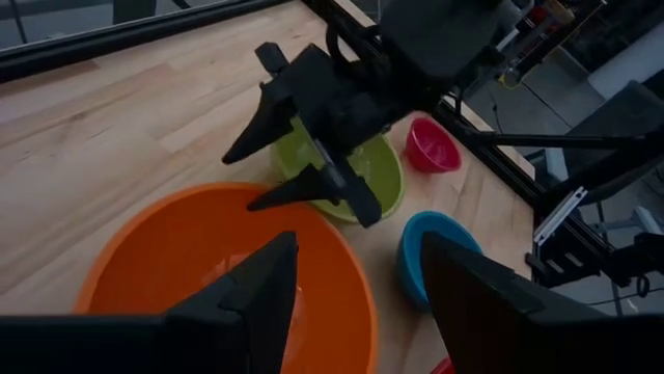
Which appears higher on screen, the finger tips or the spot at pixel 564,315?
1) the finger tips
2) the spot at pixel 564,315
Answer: 1
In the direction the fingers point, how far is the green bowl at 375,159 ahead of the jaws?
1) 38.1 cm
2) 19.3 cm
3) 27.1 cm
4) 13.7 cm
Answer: 1
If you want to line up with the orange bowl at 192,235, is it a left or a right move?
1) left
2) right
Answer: 1
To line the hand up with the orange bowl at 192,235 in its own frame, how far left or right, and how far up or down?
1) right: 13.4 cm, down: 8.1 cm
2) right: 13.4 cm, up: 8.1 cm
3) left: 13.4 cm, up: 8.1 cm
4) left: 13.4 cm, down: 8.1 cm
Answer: 4
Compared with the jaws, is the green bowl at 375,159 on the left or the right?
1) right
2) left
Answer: 1
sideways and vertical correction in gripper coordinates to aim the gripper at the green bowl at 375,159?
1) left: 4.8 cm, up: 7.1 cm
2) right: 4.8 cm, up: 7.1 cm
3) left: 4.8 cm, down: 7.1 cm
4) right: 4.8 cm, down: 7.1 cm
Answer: 4
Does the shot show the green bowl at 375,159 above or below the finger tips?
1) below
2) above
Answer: 2
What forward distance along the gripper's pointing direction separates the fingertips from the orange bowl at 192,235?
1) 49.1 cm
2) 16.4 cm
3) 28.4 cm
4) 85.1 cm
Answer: 2
